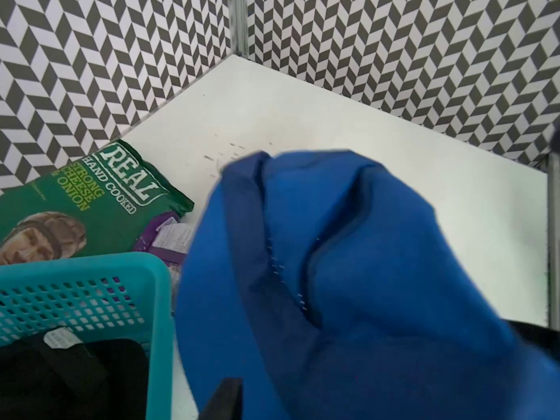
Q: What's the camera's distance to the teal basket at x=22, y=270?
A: Seen from the camera, the teal basket at x=22, y=270 lies at a depth of 21.4 cm.
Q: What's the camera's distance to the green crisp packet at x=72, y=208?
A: Seen from the camera, the green crisp packet at x=72, y=208 lies at a depth of 35.7 cm.
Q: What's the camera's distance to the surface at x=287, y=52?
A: Seen from the camera, the surface at x=287, y=52 lies at a depth of 68.1 cm.
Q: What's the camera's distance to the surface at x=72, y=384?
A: Seen from the camera, the surface at x=72, y=384 lies at a depth of 22.4 cm.
